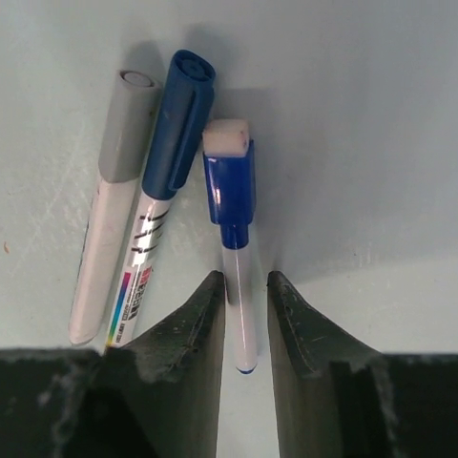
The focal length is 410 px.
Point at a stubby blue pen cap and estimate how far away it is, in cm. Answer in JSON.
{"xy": [188, 95], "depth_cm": 10.2}
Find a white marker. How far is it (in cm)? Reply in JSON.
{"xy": [135, 94], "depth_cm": 10.6}
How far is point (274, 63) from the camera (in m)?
0.105
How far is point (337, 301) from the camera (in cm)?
15.3
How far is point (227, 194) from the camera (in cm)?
11.6
